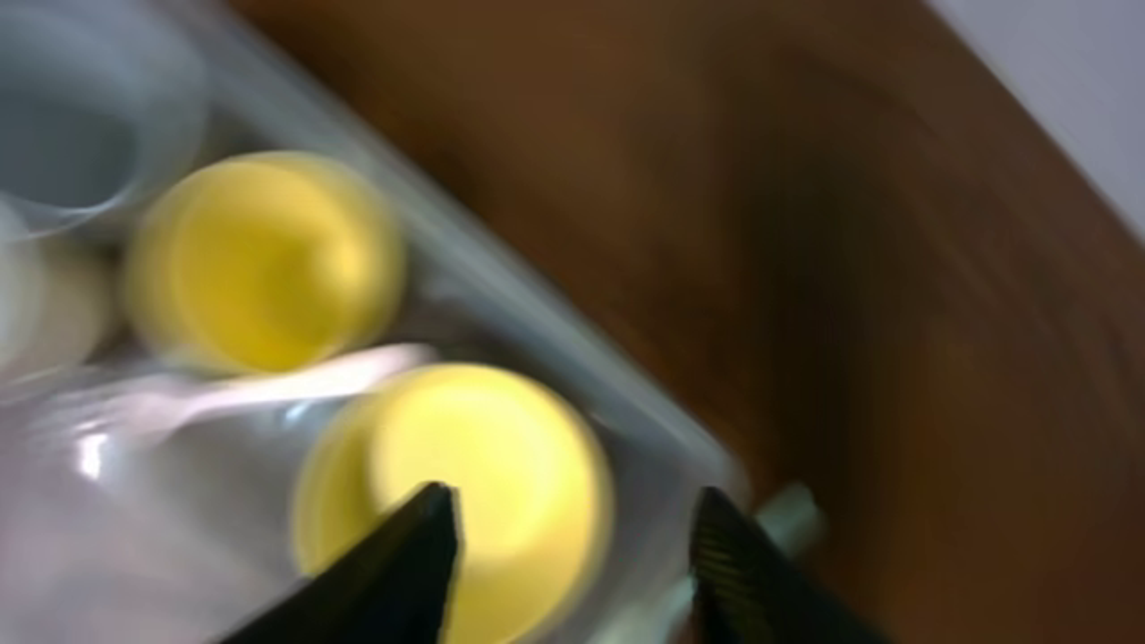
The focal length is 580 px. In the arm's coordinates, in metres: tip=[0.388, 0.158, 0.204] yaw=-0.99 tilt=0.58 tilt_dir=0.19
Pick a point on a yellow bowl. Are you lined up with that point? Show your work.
Yellow bowl: pixel (467, 428)
Where the gripper would land: (474, 432)
Gap right in the picture ≈ -0.003 m
Gap up in the picture ≈ 0.002 m
Picture right, in the arm's axes = (cos(yaw), sin(yaw)) = (cos(-0.99), sin(-0.99)) = (0.549, -0.836)
Picture up, in the arm's axes = (-sin(yaw), cos(yaw)) = (0.836, 0.549)
Move = gap right × picture right + gap up × picture up = -0.003 × (0.549, -0.836) + 0.002 × (0.836, 0.549) = (0.000, 0.004) m
Goal = tip + move = (0.388, 0.158) + (0.000, 0.004) = (0.388, 0.162) m
Distance to move = √(0.000² + 0.004²) = 0.004 m
Lined up (within 0.02 m)? 0.004 < 0.02, so yes
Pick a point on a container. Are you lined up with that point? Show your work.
Container: pixel (145, 533)
Where the gripper would land: (474, 432)
Gap right in the picture ≈ -0.147 m
Gap up in the picture ≈ -0.048 m
Picture right, in the arm's axes = (cos(yaw), sin(yaw)) = (cos(-0.99), sin(-0.99)) = (0.549, -0.836)
Picture up, in the arm's axes = (-sin(yaw), cos(yaw)) = (0.836, 0.549)
Move = gap right × picture right + gap up × picture up = -0.147 × (0.549, -0.836) + (-0.048) × (0.836, 0.549) = (-0.121, 0.097) m
Goal = tip + move = (0.388, 0.158) + (-0.121, 0.097) = (0.267, 0.255) m
Distance to move = √((-0.121)² + 0.097²) = 0.155 m
Lined up (within 0.02 m)? 0.155 ≥ 0.02, so no
